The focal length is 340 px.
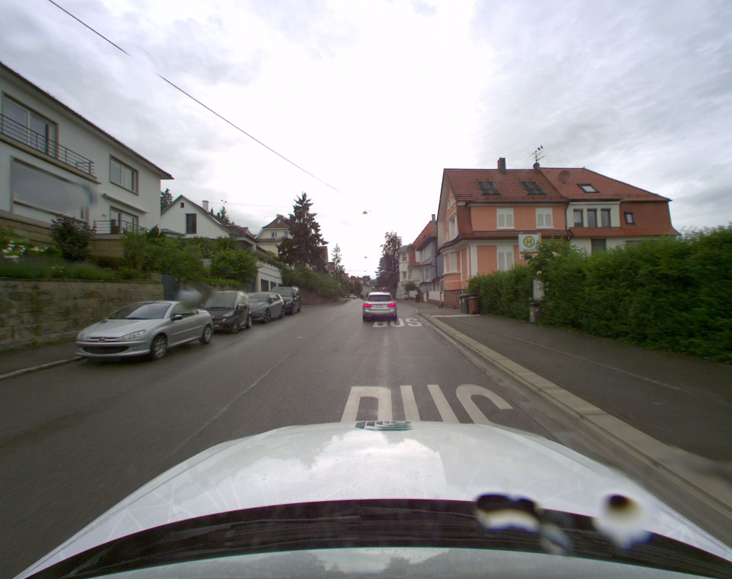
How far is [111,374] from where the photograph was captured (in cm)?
695

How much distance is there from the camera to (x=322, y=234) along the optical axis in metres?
47.6

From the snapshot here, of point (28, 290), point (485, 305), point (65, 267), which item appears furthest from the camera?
point (485, 305)

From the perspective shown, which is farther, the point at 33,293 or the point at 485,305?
the point at 485,305

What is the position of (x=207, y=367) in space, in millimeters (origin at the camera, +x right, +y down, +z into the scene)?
(-3287, 1611, 7239)

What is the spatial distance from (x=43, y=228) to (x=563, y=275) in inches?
834

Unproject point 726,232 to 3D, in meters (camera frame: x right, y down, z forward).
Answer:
(5.94, -0.92, 5.38)

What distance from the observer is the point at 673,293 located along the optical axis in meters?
6.46

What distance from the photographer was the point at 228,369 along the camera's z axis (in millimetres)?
6988

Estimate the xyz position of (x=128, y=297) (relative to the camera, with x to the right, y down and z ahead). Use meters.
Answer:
(-9.31, 0.32, 13.85)

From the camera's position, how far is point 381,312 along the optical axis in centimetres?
1637

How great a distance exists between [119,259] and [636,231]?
3527 cm

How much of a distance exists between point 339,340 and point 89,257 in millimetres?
11860

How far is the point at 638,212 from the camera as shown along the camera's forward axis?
28.0 metres

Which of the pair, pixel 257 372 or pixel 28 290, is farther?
pixel 28 290

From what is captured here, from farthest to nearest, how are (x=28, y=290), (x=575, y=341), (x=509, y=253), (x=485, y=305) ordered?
(x=509, y=253) → (x=485, y=305) → (x=28, y=290) → (x=575, y=341)

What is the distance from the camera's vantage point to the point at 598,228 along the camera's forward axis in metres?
27.6

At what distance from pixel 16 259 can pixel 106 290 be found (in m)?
2.89

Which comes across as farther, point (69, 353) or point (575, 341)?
point (69, 353)

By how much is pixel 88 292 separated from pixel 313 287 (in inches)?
1105

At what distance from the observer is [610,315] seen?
8.39 m

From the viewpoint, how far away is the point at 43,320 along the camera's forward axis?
10.2 m

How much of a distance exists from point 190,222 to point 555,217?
3501 centimetres
